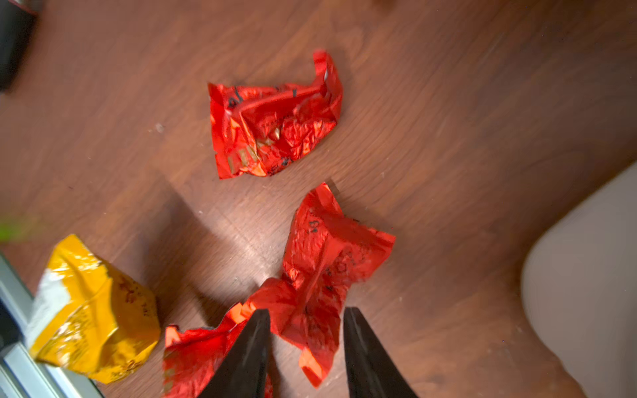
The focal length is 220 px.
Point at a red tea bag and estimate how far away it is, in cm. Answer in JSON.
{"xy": [270, 123], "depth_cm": 12.4}
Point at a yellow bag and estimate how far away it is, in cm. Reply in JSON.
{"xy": [94, 330], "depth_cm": 9.8}
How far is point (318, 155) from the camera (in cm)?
13.5
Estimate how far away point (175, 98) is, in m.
0.14
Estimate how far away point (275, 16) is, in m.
0.13
